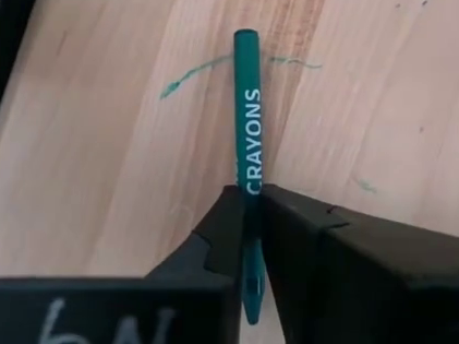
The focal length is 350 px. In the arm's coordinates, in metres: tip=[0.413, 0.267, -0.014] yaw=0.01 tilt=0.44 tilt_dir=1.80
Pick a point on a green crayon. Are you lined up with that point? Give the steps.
Green crayon: pixel (248, 115)
Going straight down, the gripper lands at: (255, 206)
Gap right in the picture: about -0.002 m
Gap up in the picture: about 0.027 m
Picture right, in the arm's axes = (cos(yaw), sin(yaw)) = (cos(0.01), sin(0.01)) = (1.000, 0.010)
Picture up, in the arm's axes = (-sin(yaw), cos(yaw)) = (-0.010, 1.000)
Move = gap right * picture right + gap up * picture up = -0.002 * (1.000, 0.010) + 0.027 * (-0.010, 1.000) = (-0.002, 0.027) m
New position = tip + move = (0.413, 0.267) + (-0.002, 0.027) = (0.411, 0.294) m
Length of the move = sqrt((-0.002)^2 + 0.027^2) = 0.027 m
Lined up (within 0.02 m)? 0.027 >= 0.02, so no
